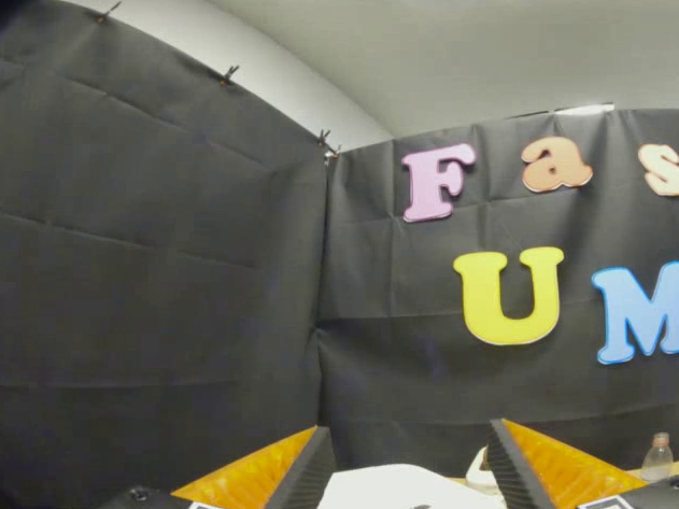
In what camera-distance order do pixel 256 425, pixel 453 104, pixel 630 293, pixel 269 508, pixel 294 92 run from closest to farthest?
pixel 269 508 → pixel 630 293 → pixel 256 425 → pixel 294 92 → pixel 453 104

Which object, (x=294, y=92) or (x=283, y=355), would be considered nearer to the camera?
(x=283, y=355)

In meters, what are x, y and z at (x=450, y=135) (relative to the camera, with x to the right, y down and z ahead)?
(0.450, -0.589, 1.334)

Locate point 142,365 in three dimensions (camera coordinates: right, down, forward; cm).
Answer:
(-55.0, 31.8, 78.0)

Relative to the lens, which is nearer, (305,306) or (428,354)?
(428,354)

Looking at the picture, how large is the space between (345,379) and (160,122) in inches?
46.09

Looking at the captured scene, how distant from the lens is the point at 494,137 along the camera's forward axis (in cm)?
121.4

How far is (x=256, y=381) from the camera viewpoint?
1.07m

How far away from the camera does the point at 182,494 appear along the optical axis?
2.85 inches

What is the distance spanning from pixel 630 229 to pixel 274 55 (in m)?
2.58

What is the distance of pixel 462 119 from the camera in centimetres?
308.4

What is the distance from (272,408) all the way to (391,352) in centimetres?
48.0

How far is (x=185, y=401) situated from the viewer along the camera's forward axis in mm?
848

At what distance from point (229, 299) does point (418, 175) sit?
88.6 centimetres

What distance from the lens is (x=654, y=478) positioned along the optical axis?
0.26 m

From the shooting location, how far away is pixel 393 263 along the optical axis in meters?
1.23

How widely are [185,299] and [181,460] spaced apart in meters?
0.54

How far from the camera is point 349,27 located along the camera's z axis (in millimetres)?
2059

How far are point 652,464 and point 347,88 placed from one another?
11.116ft

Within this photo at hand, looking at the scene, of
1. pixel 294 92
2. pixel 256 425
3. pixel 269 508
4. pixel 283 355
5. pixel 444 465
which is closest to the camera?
pixel 269 508

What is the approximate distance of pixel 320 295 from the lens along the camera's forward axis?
53.14 inches

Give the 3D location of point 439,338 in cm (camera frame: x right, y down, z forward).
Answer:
(31.4, 30.4, 103.0)

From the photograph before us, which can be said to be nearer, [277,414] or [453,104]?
[277,414]
